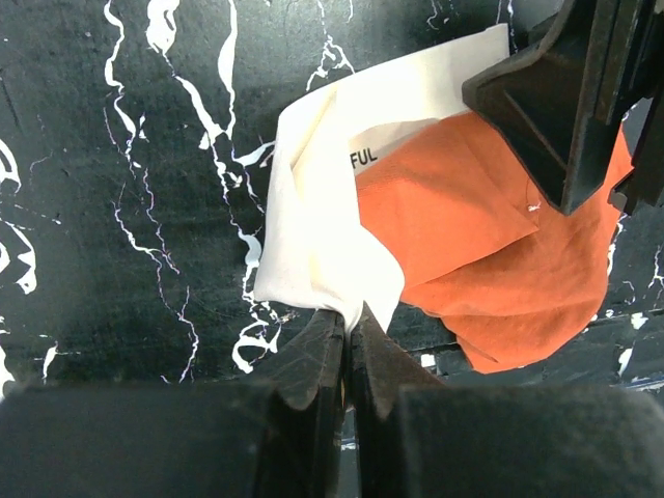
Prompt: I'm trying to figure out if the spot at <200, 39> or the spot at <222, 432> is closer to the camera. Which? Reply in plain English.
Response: The spot at <222, 432> sits closer.

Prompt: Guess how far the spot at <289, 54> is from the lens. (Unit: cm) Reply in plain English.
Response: Its depth is about 20.0 centimetres.

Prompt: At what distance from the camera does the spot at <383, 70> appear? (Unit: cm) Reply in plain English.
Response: Looks like 20.9 centimetres.

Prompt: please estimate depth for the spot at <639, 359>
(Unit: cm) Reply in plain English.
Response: 33.2 centimetres or so.

